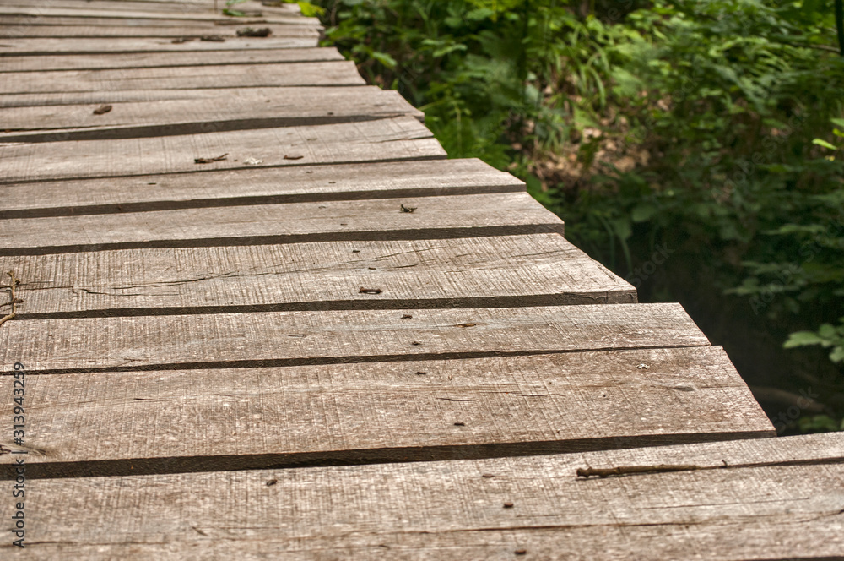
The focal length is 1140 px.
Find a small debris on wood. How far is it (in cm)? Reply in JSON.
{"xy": [633, 471], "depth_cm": 84.2}
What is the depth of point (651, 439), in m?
0.884
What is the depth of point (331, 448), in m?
0.866
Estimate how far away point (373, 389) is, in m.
0.938
